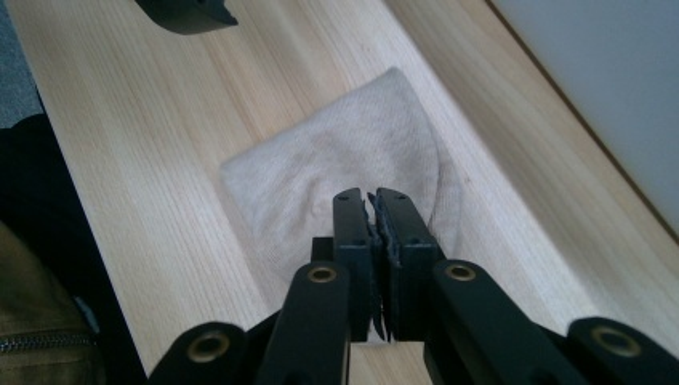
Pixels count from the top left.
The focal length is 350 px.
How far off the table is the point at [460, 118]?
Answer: Its height is 0 millimetres.
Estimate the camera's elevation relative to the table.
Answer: It's 153 millimetres up.
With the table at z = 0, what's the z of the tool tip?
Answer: The tips are 42 millimetres up.
